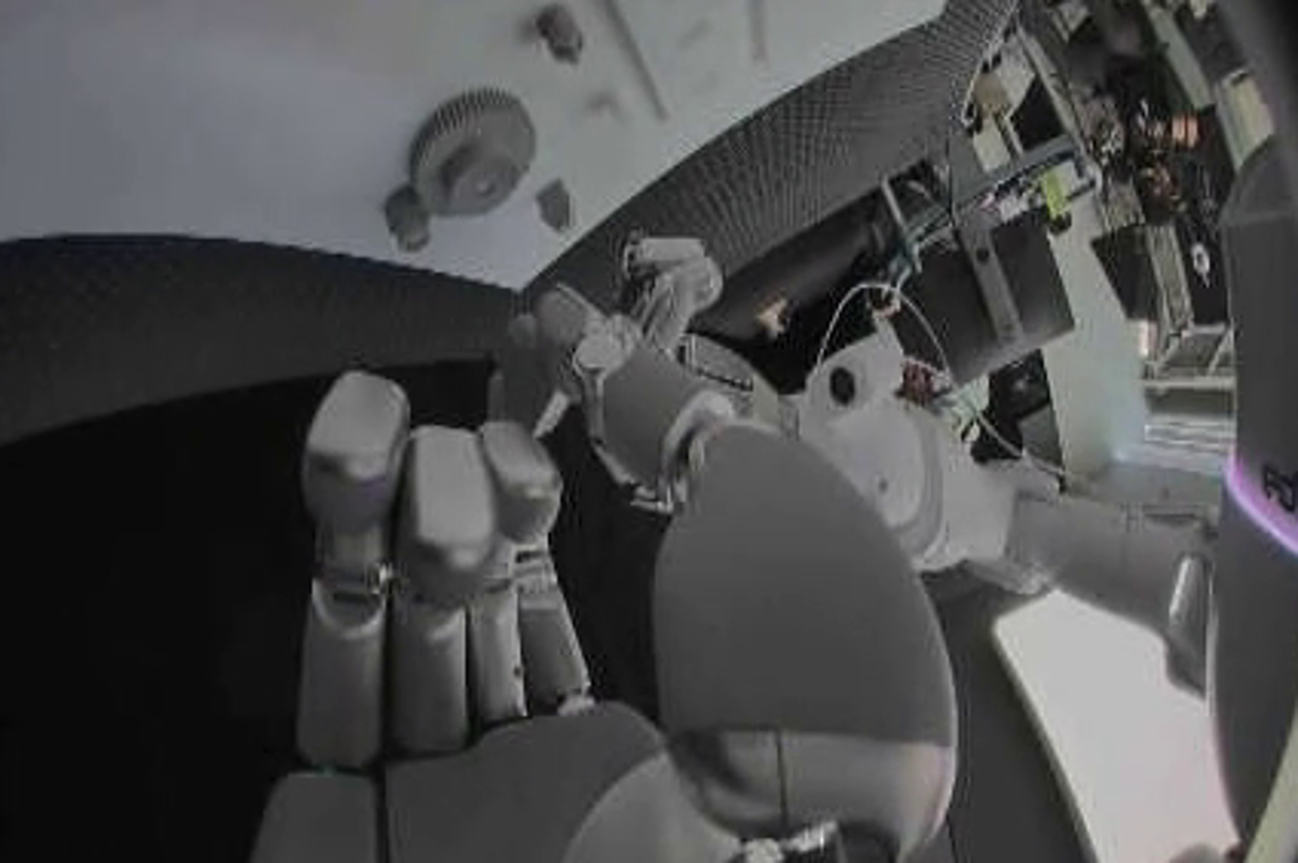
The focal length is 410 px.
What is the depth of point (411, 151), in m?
0.154
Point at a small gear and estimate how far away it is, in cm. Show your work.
Pixel: (469, 157)
Endpoints: (472, 93), (472, 215)
Apparent size = 215 - 93 = 122 px
Physical size ≈ 4.7 cm
Distance = focal length * physical size / apparent size = 410 * 4.7 / 122 = 15.8 cm
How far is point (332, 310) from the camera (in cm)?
22.5
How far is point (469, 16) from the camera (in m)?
0.110
